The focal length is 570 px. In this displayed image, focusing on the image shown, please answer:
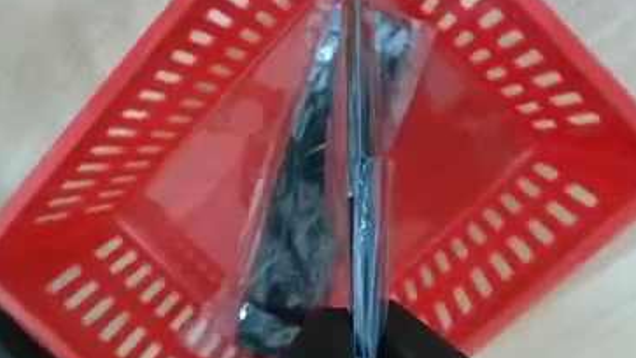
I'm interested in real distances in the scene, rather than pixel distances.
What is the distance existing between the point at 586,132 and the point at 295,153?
8.4cm

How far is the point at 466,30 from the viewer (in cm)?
16.1

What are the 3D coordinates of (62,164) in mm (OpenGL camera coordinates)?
(-69, 4, -153)

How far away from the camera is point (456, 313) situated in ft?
0.52

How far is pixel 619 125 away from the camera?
133 millimetres

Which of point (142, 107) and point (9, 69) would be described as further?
point (9, 69)

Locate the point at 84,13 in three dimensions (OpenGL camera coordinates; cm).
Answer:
(-8.1, 5.7, -20.0)

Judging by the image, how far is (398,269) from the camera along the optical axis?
0.657 ft

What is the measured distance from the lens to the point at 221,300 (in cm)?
20.6

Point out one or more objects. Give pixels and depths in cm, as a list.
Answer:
- grey flat packet [314,188]: 18.0 cm
- red tray [121,274]: 19.9 cm

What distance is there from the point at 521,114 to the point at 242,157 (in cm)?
9.2

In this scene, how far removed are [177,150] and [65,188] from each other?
1.84 inches

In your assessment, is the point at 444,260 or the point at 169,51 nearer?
the point at 169,51

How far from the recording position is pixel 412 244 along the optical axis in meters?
0.20

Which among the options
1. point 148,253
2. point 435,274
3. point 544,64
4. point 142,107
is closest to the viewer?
point 544,64

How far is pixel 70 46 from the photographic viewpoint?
20.3 cm

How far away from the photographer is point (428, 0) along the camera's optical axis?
166 millimetres

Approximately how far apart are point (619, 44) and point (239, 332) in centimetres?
15.5
